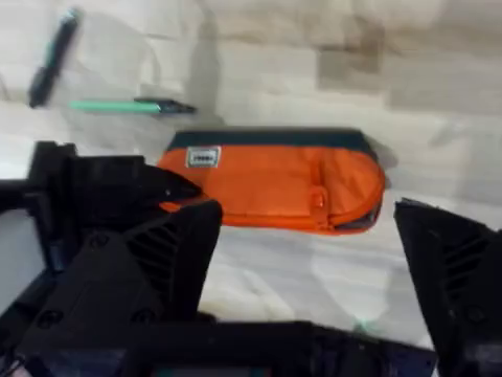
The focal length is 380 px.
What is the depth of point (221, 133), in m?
0.389
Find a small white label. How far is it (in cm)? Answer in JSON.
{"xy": [202, 155], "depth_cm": 37.5}
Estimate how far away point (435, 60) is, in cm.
31.9
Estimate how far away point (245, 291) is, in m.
0.539
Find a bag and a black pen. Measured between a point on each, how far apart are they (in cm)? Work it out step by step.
Bag: pixel (295, 179), depth ≈ 33.9 cm
Black pen: pixel (46, 74), depth ≈ 41.4 cm
Offset in the image plane ≈ 29.5 cm
Depth offset = 41.4 − 33.9 = 7.5 cm
Straight-line distance = √(offset in the image plane² + depth offset²) = √(29.5² + 7.5²) = 30.4 cm
